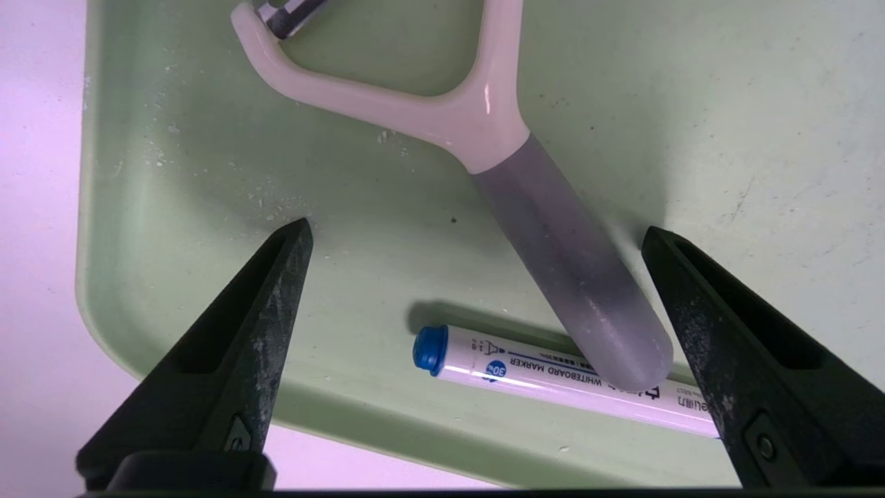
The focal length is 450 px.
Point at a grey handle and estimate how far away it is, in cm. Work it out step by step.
Position in the image: (567, 251)
Edge pixels: (543, 292), (614, 247)
Size in pixels = √((614 - 543)² + (292 - 247)²) = 84 px
Physical size ≈ 2.1 cm
Distance = focal length · physical size / size in pixels = 450 · 2.1 / 84 = 11.2 cm
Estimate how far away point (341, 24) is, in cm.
9.9
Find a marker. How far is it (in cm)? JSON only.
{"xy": [471, 358], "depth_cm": 13.0}
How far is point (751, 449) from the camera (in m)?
0.078
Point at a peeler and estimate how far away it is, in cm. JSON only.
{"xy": [465, 120], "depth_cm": 9.7}
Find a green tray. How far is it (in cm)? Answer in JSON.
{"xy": [216, 161], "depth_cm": 11.5}
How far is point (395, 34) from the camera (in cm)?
10.1
